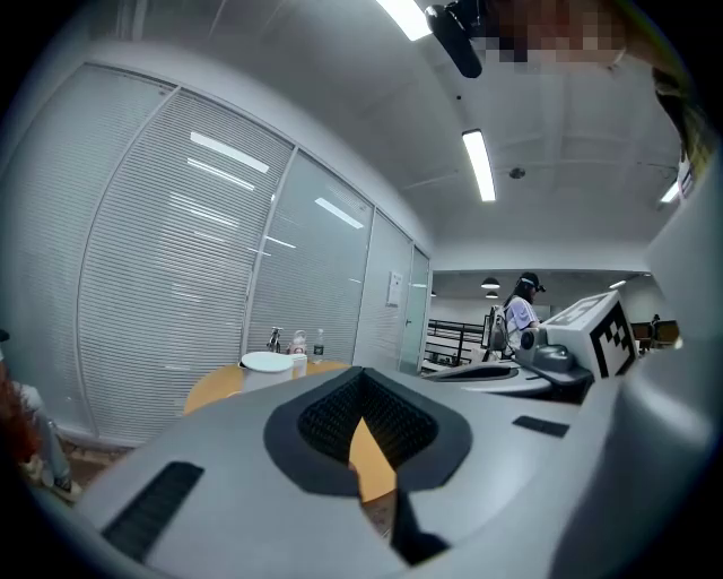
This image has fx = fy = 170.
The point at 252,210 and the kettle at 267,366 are 104 centimetres apart.
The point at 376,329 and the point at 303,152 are 195 centimetres apart.
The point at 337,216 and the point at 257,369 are 145 centimetres apart.
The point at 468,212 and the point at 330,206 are 327 centimetres apart.
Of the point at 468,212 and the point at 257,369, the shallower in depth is the point at 257,369.
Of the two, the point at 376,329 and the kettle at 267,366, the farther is the point at 376,329.
